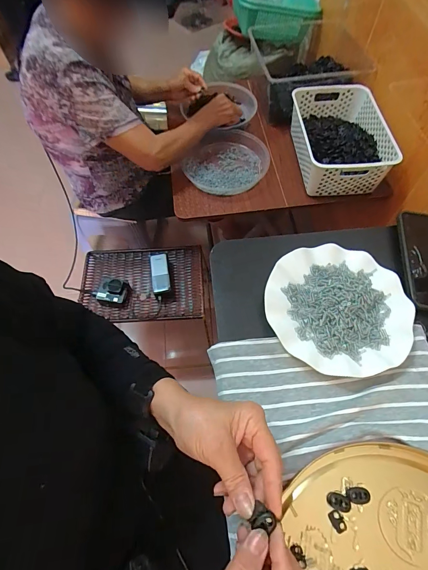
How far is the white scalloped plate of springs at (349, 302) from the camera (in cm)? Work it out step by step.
Endpoints: (264, 312), (415, 312)
Real span ≈ 20.3 cm
Span in pixels = 415 − 264 = 151 px
Focal length ≈ 310 px
Depth = focal length × real span ÷ span in pixels = 310 × 20.3 ÷ 151 = 41.7 cm
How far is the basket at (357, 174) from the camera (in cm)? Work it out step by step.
Endpoints: (343, 84), (343, 196)
Real span ≈ 29.4 cm
Span in pixels = 196 − 84 = 112 px
Depth = focal length × real span ÷ span in pixels = 310 × 29.4 ÷ 112 = 81.4 cm
